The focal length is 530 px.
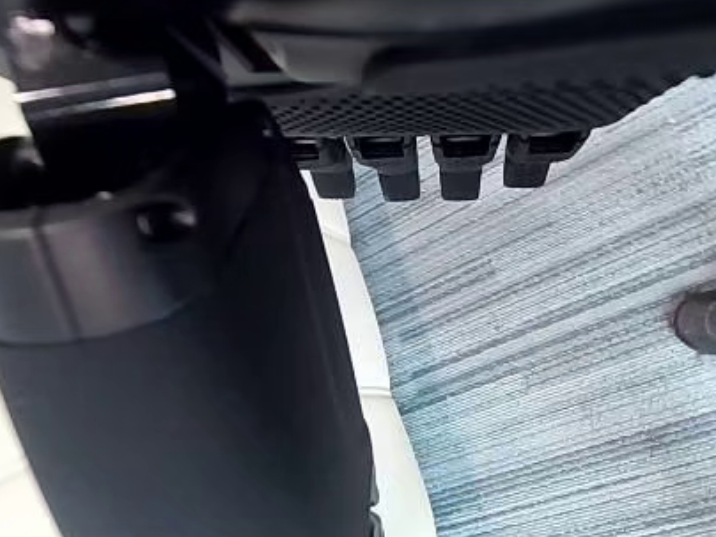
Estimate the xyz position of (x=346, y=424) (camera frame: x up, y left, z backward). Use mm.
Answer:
(-23, 2, -80)

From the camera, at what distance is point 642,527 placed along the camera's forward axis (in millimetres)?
561

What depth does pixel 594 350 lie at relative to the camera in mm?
588

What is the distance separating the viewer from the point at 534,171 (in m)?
0.126

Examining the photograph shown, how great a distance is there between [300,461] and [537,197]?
62.1 centimetres

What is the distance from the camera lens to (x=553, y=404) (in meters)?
0.612

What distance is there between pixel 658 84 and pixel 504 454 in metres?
0.641

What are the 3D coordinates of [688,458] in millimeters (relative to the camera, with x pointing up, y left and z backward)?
(-202, -352, -539)

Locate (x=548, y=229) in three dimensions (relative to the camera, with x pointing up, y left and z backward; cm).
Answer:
(4.7, -23.0, -62.2)

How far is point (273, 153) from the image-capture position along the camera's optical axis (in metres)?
0.065

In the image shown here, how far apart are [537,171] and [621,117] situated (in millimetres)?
52

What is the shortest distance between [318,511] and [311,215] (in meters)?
0.040

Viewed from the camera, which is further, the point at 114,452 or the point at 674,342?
the point at 674,342

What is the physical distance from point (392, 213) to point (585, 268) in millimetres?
268

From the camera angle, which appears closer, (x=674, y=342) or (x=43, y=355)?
(x=43, y=355)

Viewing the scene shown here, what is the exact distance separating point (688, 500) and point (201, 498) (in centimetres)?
64.2

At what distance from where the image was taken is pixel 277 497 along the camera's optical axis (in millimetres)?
67

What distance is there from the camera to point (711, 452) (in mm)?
528

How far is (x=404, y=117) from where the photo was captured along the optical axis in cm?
7.6

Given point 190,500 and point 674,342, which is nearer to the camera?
point 190,500

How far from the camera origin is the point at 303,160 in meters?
0.098
